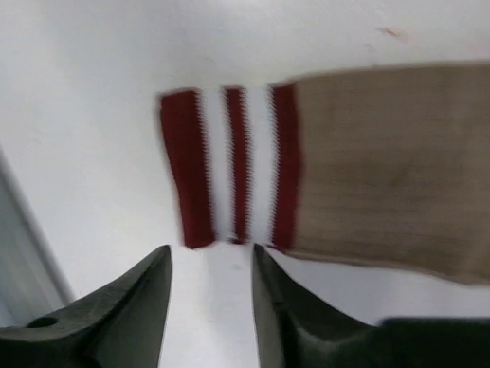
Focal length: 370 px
[request] Can you tell whether the maroon-and-white striped cuff is broader than 12 cm?
[reply] No
